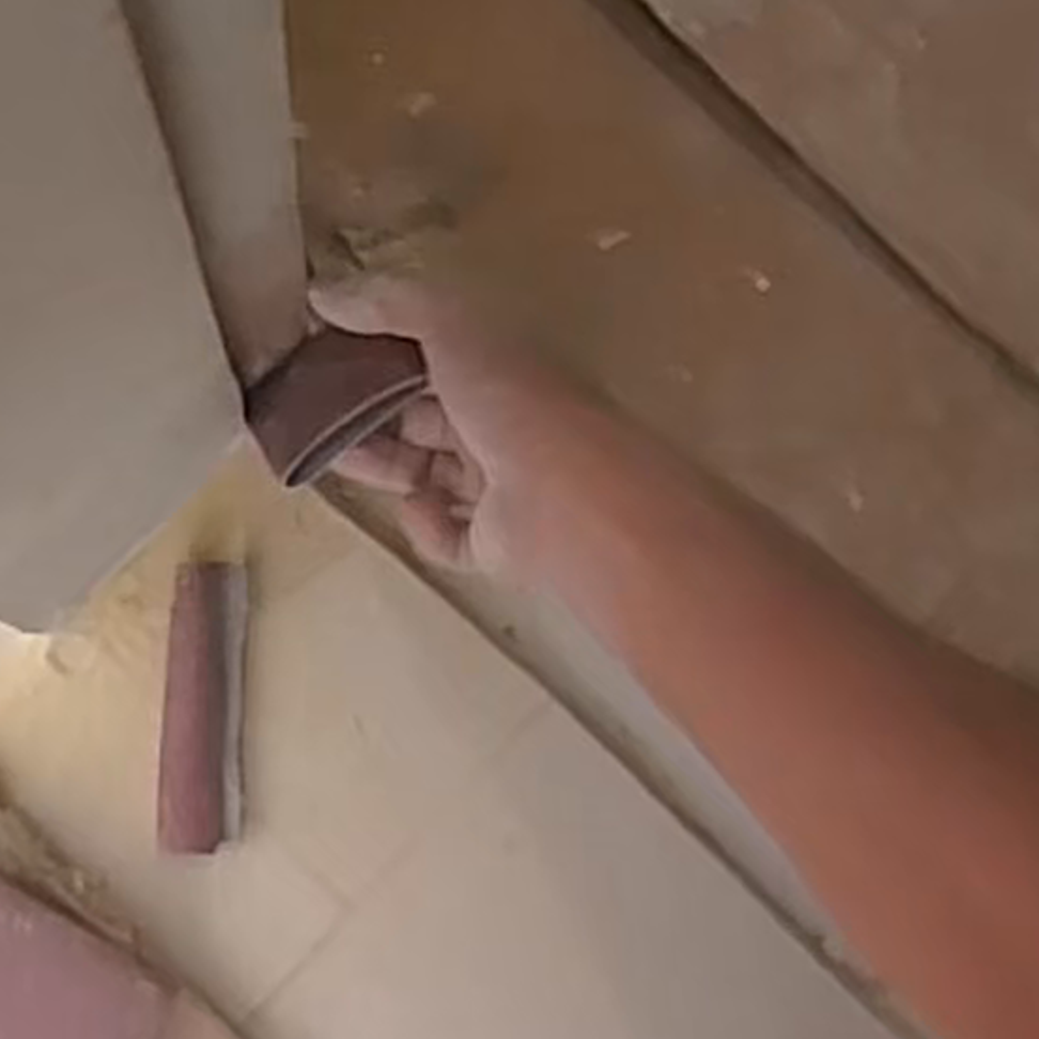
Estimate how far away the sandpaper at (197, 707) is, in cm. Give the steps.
Endpoints: (208, 557), (197, 857)
True span ≈ 10.4 cm
Span in the image = √((208 - 197)² + (857 - 557)²) = 300 px
Focal length ≈ 1470 px
Depth = focal length · true span / span in the image = 1470 · 10.4 / 300 = 51.0 cm
